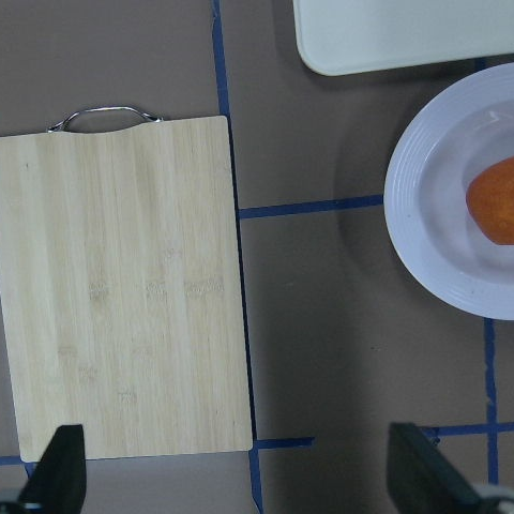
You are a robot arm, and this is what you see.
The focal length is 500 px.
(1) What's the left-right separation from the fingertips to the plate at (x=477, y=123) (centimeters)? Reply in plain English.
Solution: To line the gripper up with the plate at (x=477, y=123), it needs to move 24.0 centimeters right.
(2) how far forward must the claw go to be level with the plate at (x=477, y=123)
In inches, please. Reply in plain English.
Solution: For the fingertips to be even with the plate at (x=477, y=123), the arm must advance 12.1 inches.
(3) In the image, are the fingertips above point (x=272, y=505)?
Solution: Yes.
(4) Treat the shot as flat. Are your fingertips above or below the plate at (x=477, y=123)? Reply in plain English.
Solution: In the shot, the fingertips are below the plate at (x=477, y=123).
